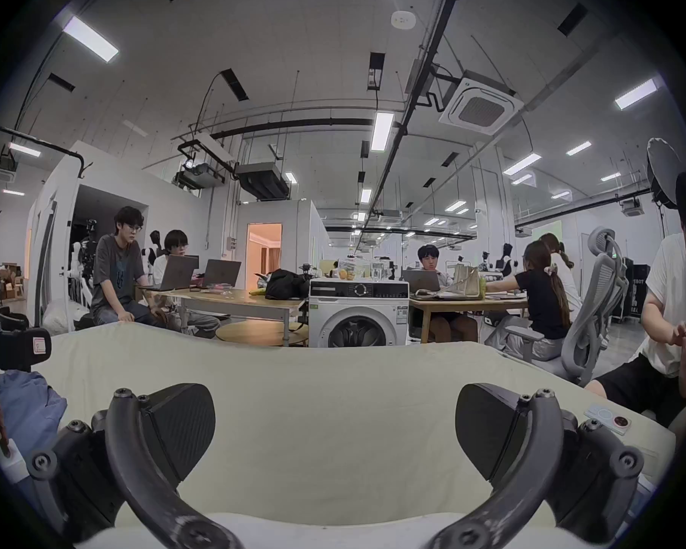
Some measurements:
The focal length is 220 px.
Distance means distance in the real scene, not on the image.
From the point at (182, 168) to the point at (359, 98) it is 15.7 ft.
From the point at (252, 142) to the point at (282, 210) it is 8.1 ft.
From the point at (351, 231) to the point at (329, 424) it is 25.1 ft.
